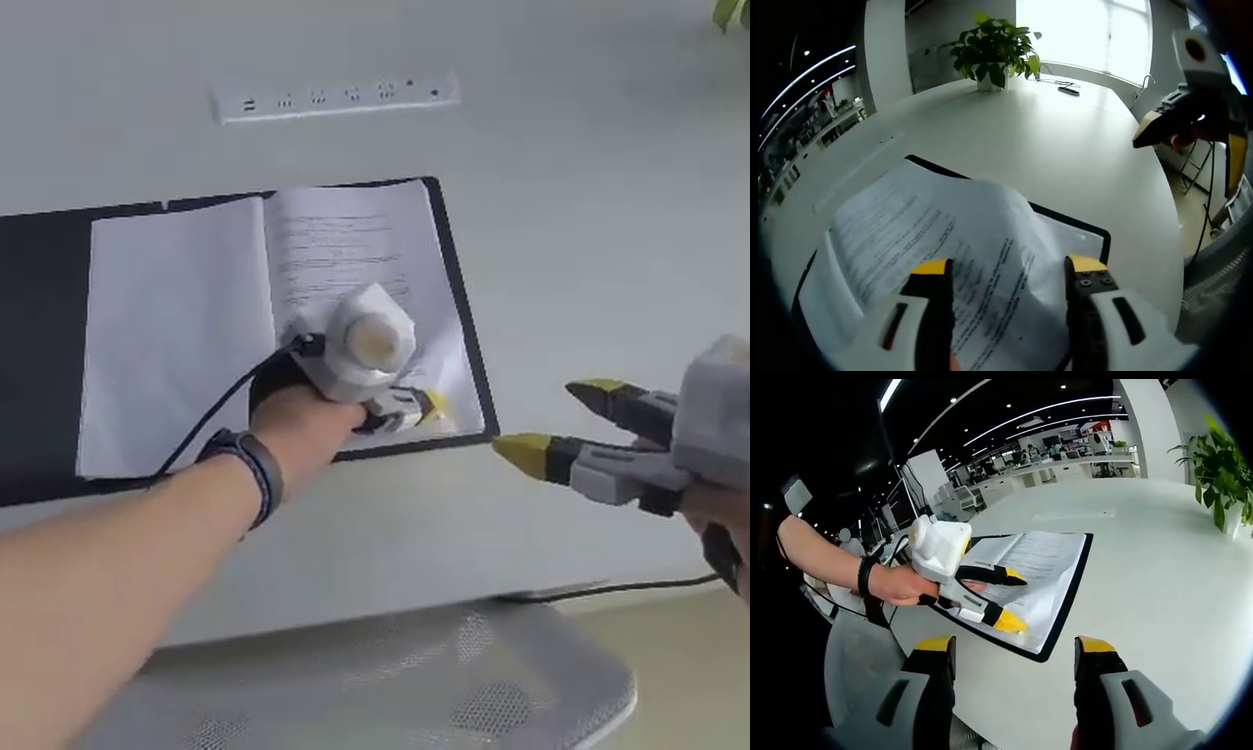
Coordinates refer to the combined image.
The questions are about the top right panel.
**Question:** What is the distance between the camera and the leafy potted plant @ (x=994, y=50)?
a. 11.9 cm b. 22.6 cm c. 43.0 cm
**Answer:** c.

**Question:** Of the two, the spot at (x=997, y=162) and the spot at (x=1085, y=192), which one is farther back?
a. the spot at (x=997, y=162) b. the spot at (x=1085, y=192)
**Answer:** a.

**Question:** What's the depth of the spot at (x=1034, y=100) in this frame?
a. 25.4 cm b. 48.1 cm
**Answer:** b.

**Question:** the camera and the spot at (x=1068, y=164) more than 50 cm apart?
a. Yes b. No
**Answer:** b.

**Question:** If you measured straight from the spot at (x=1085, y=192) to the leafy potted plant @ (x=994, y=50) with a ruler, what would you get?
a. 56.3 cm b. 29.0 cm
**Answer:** a.

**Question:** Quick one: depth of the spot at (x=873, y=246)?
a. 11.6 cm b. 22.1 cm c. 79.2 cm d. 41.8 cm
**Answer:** a.

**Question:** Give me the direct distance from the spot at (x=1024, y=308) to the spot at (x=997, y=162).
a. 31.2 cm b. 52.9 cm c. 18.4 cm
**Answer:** c.

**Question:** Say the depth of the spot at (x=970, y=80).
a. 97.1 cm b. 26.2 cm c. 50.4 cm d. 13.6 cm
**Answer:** a.

